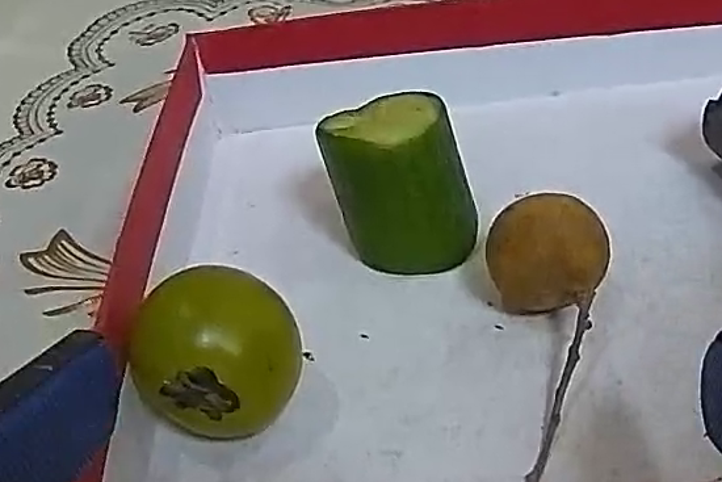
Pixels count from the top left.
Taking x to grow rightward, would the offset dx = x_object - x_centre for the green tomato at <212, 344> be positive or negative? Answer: negative
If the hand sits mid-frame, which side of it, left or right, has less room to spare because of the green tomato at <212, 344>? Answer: left
